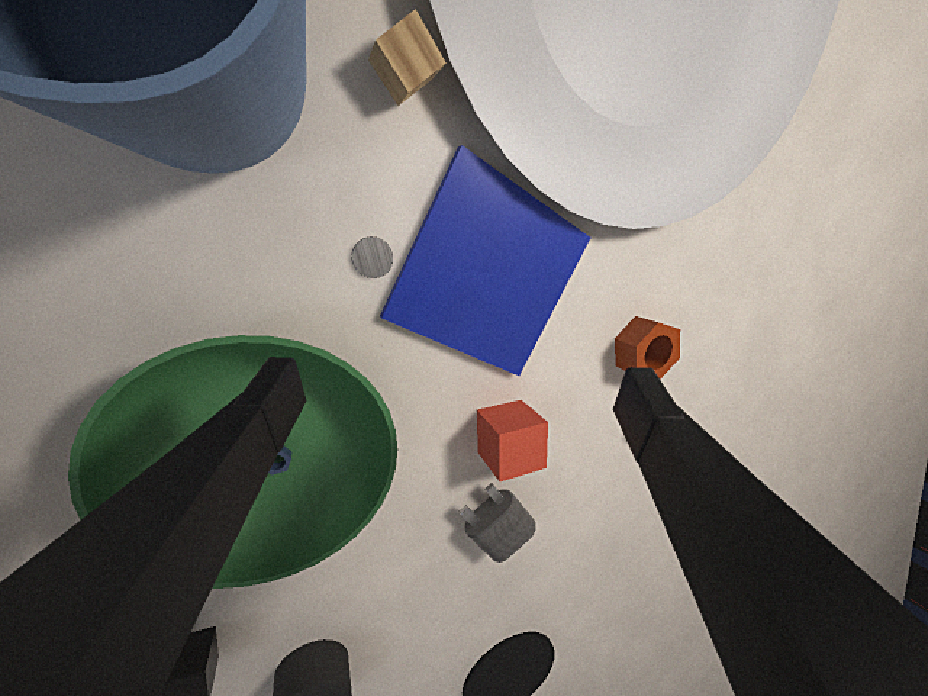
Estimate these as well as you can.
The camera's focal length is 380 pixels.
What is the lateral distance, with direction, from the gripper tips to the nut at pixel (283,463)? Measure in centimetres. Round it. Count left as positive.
+9
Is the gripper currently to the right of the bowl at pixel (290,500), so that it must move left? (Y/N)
Y.
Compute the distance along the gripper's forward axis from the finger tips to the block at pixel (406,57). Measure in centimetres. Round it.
9
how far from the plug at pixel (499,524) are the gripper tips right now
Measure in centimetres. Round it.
16
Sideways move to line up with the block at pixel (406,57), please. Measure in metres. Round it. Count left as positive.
+0.02
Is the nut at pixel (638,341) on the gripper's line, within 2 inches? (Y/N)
N.
